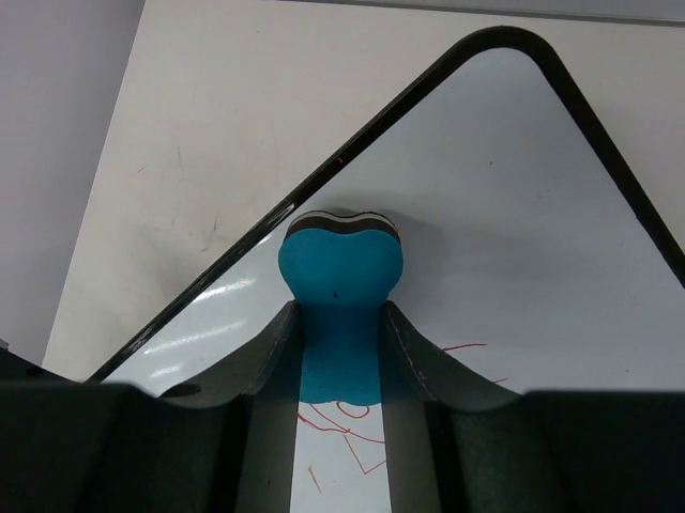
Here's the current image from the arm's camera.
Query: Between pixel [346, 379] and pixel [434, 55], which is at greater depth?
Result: pixel [434, 55]
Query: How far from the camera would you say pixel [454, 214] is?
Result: roughly 0.166m
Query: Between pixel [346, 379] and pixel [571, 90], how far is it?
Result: roughly 0.125m
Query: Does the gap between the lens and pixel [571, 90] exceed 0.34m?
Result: no
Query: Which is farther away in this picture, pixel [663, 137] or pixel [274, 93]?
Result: pixel [274, 93]
